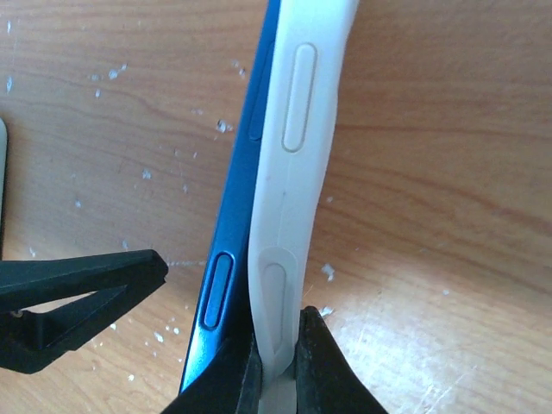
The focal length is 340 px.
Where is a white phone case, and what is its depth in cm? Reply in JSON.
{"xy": [313, 26], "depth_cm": 5.8}
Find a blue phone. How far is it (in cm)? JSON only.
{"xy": [222, 314], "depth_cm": 7.6}
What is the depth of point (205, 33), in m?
0.15
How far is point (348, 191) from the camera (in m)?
0.13
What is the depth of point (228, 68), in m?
0.15
